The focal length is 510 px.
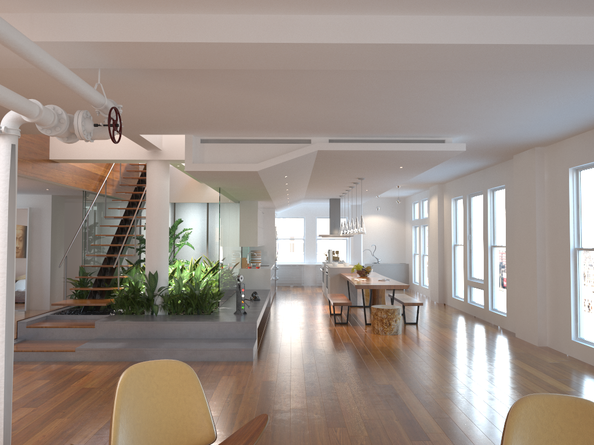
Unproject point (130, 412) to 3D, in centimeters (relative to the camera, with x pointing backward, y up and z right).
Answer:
(-273, -101, -89)

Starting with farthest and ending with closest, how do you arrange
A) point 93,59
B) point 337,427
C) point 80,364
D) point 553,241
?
1. point 553,241
2. point 80,364
3. point 337,427
4. point 93,59

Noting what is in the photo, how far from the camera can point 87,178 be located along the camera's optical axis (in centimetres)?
869

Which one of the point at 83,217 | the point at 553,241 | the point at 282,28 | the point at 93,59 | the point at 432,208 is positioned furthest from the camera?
the point at 432,208

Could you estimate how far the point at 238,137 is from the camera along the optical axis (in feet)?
20.9

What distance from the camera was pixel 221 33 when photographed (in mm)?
3106

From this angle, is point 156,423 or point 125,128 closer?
point 156,423

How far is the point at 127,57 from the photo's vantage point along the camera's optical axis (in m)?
3.37

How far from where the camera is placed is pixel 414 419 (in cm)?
411

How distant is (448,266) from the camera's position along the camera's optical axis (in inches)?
446

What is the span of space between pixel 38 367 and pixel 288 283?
34.9 feet

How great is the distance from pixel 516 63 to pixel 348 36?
1217mm

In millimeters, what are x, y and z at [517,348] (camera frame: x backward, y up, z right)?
(-6808, -1670, 2921)

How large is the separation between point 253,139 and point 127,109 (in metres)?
1.76

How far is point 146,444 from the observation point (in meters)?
2.69

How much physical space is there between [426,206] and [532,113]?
27.8 ft

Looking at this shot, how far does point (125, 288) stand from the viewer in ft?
26.4

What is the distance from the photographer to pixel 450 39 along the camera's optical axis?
3120 millimetres

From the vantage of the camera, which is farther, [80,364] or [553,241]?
[553,241]

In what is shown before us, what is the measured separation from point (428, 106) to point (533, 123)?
1.49m

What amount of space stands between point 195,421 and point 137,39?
88.7 inches

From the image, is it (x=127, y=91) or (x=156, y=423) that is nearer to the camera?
(x=156, y=423)

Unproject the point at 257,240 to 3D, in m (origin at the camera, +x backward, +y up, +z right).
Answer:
(-11.03, -0.39, -0.85)
